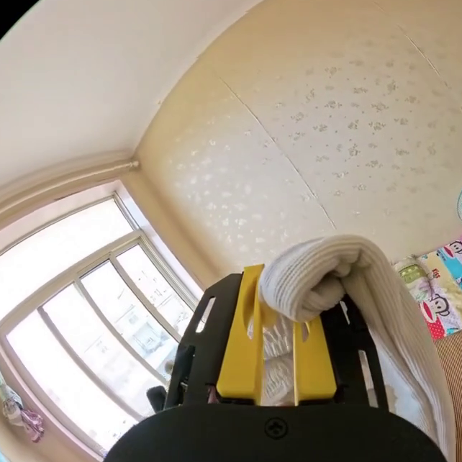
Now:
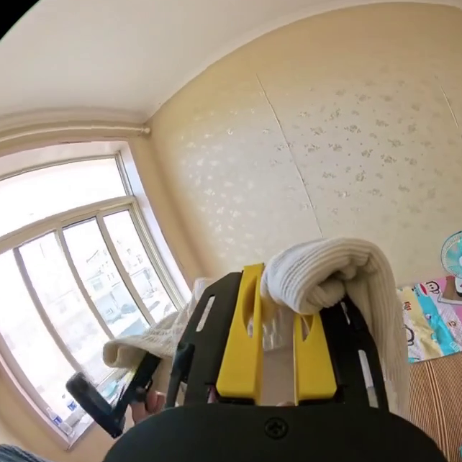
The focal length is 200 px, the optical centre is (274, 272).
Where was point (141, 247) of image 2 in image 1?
[159, 276]
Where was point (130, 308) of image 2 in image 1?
[165, 335]
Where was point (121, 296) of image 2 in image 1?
[156, 326]
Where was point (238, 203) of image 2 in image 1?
[241, 210]
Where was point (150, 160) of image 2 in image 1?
[146, 191]
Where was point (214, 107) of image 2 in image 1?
[191, 124]
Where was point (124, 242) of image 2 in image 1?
[143, 275]
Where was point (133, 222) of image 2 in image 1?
[146, 254]
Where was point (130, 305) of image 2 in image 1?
[164, 333]
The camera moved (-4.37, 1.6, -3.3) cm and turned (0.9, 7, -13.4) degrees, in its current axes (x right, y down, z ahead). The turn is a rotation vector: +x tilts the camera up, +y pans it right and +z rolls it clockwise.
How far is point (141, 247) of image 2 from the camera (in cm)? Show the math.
Same point in image 1: (159, 276)
Lens distortion: too large to triangulate
Estimated depth ≈ 171.0 cm
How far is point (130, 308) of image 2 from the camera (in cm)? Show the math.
Same point in image 1: (165, 335)
Lens distortion: too large to triangulate
Estimated depth ≈ 149.0 cm
